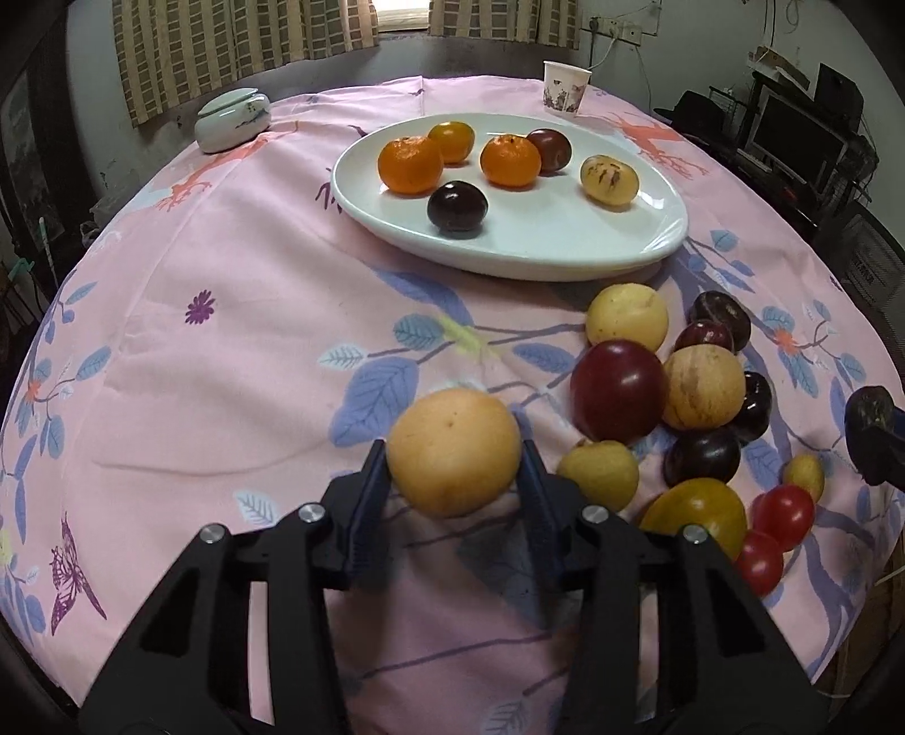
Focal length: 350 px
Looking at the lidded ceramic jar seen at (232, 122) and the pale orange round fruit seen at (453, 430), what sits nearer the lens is the pale orange round fruit.
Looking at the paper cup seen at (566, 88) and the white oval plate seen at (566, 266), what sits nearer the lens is the white oval plate.
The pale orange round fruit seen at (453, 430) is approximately 4.3 centimetres in width.
